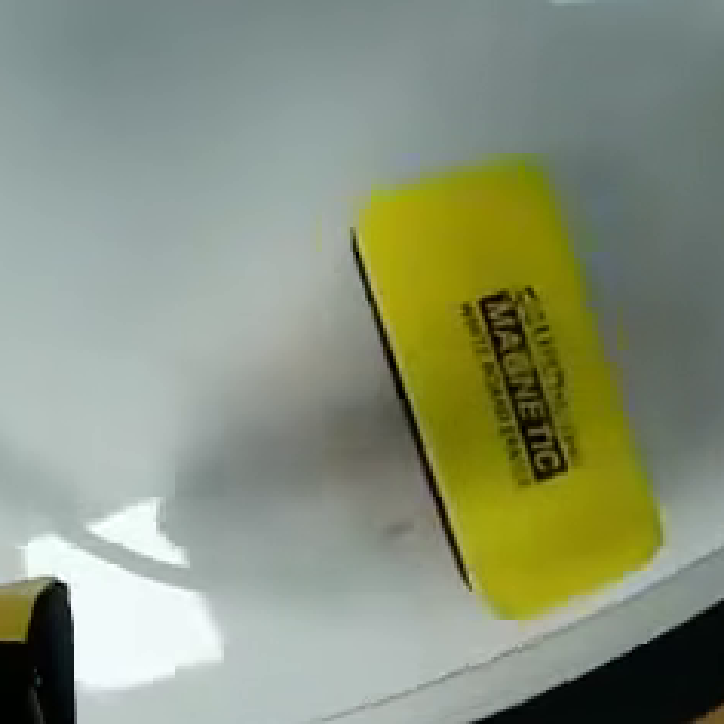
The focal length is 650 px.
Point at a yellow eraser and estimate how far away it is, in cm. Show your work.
Position in the image: (464, 253)
Opposite edges: (439, 175), (578, 595)
Size in the image = √((578 − 439)² + (595 − 175)²) = 442 px
True size ≈ 10.8 cm
Distance from the camera = focal length × true size ÷ size in the image = 650 × 10.8 ÷ 442 = 15.9 cm
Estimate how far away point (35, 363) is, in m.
0.155
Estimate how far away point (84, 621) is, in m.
0.149
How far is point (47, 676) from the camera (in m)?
0.067
